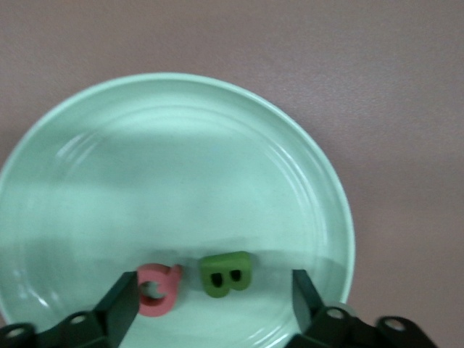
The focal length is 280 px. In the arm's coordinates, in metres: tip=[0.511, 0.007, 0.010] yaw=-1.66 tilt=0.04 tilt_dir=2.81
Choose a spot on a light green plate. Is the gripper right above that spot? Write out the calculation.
Light green plate: pixel (170, 170)
Where the gripper would land: (215, 273)
Offset right in the picture ≈ -0.026 m
Offset up in the picture ≈ 0.062 m
Picture right, in the arm's axes = (cos(yaw), sin(yaw)) = (cos(-1.66), sin(-1.66)) = (-0.089, -0.996)
Picture up, in the arm's axes = (-sin(yaw), cos(yaw)) = (0.996, -0.089)
Move = offset right · picture right + offset up · picture up = -0.026 · (-0.089, -0.996) + 0.062 · (0.996, -0.089) = (0.064, 0.020) m
Goal = tip + move = (0.511, 0.007) + (0.064, 0.020) = (0.575, 0.027) m
Distance to move = √(0.064² + 0.020²) = 0.067 m
Lined up (within 0.02 m)? 0.067 ≥ 0.02, so no
